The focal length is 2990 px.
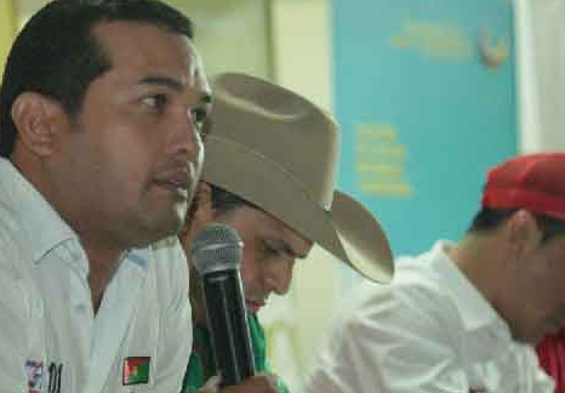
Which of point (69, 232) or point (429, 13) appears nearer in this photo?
point (69, 232)

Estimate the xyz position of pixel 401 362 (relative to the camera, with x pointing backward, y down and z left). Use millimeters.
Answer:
(-5876, 325, -234)

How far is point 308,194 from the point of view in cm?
475

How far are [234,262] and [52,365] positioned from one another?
321mm

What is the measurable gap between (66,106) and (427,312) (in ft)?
7.87

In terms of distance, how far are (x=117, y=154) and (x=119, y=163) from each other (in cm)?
1

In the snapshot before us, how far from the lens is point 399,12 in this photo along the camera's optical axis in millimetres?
11180

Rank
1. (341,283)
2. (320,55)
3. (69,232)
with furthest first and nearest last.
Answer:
1. (320,55)
2. (341,283)
3. (69,232)

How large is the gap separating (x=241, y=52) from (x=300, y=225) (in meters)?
6.09

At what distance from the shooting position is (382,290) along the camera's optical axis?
6139mm

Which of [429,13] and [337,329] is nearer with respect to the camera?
[337,329]

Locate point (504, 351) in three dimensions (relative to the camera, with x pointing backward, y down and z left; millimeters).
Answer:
(-6232, 322, -463)

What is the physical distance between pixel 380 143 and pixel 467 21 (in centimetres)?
83

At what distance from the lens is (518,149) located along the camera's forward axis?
11.7m

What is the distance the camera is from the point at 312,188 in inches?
188

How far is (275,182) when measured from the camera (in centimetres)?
473

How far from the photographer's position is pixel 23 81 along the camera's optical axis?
3.85 m

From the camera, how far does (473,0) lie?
11738 mm

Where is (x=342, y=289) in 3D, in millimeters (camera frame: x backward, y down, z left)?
(-10732, 332, -215)

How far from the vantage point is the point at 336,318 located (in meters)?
6.24

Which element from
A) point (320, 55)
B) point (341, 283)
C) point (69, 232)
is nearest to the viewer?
point (69, 232)

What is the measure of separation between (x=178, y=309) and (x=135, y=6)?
543 millimetres

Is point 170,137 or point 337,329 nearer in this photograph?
point 170,137
